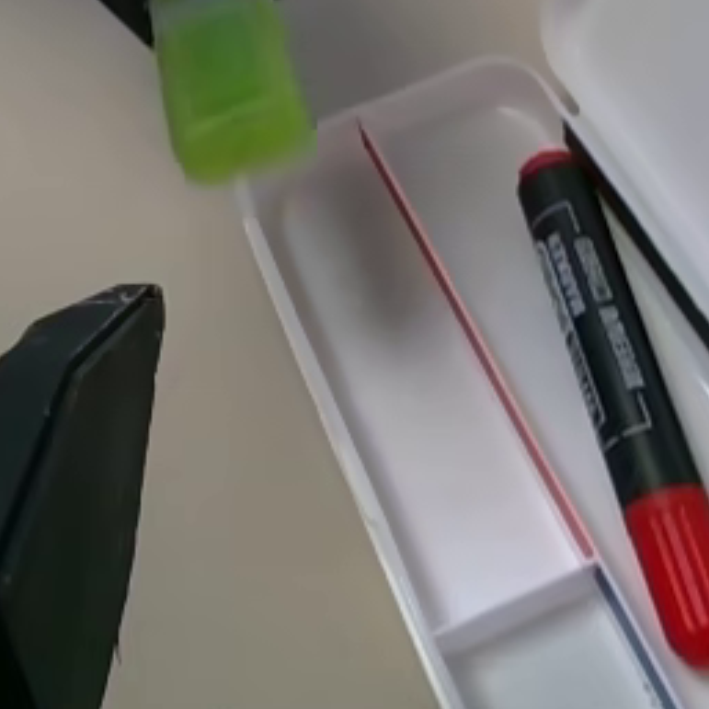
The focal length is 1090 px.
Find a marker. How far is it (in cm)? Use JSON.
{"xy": [630, 401], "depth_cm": 22.8}
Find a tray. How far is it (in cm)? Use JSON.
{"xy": [379, 293], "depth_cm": 26.4}
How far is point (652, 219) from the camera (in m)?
0.255
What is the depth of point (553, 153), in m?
0.268
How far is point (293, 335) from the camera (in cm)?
26.0
